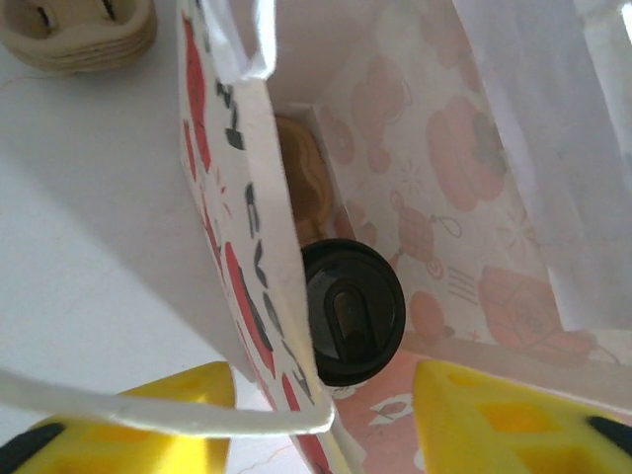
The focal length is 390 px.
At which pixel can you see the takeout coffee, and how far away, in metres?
(352, 311), 0.231 metres

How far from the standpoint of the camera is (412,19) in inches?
7.50

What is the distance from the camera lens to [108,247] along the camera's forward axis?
0.31 meters

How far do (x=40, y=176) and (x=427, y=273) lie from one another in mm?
299

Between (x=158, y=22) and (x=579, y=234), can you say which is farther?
(x=158, y=22)

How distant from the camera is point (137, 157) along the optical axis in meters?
0.32

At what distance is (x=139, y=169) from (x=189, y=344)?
15.1cm

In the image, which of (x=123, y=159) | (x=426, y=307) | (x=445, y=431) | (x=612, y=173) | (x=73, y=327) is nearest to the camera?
(x=445, y=431)

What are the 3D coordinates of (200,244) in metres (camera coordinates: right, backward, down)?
(-0.098, -0.329, 0.007)

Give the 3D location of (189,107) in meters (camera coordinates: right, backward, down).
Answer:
(-0.060, -0.183, -0.061)

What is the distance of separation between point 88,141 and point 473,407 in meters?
0.34

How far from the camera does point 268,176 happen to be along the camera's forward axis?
91 mm

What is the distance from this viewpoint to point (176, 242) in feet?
1.06

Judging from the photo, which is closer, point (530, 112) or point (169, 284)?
point (530, 112)

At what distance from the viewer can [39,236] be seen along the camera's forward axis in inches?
11.61

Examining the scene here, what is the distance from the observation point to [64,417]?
66 mm

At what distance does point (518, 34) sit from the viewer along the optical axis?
0.490ft

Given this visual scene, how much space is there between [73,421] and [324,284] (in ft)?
0.56
